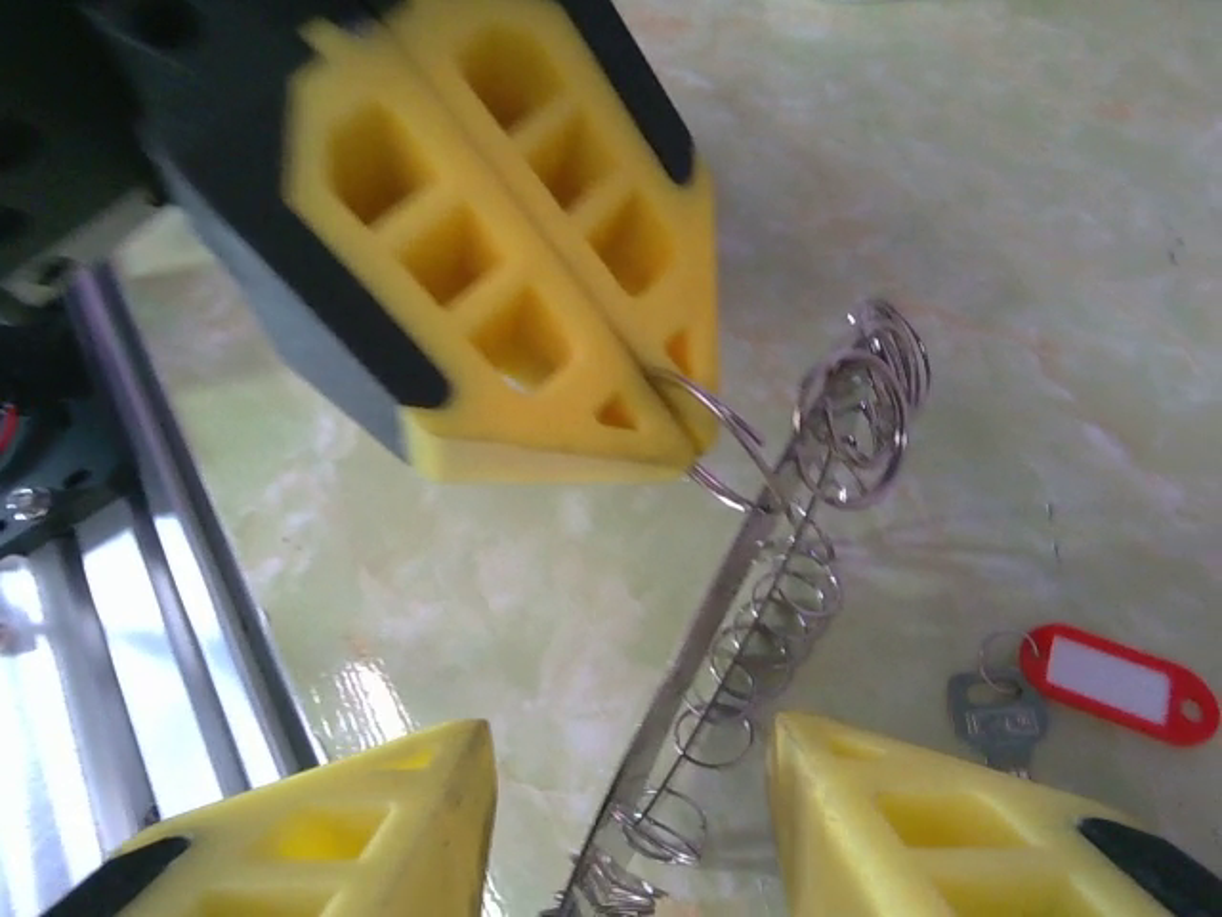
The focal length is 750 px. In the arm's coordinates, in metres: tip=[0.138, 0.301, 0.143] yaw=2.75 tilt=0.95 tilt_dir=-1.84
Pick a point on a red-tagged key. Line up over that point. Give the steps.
Red-tagged key: pixel (1142, 692)
Going straight down, the gripper lands at: (709, 813)
Error right in the image ≈ 0.119 m
Error up in the image ≈ 0.026 m
Image right, in the arm's axes = (cos(yaw), sin(yaw)) = (cos(2.75), sin(2.75)) = (-0.924, 0.382)
Image up, in the arm's axes = (-sin(yaw), cos(yaw)) = (-0.382, -0.924)
Move = error right * image right + error up * image up = 0.119 * (-0.924, 0.382) + 0.026 * (-0.382, -0.924) = (-0.120, 0.021) m
Target = tip + move = (0.138, 0.301) + (-0.120, 0.021) = (0.018, 0.322) m
Distance to move = sqrt((-0.120)^2 + 0.021^2) = 0.122 m
Lined up already (within 0.02 m)? 0.122 >= 0.02, so no
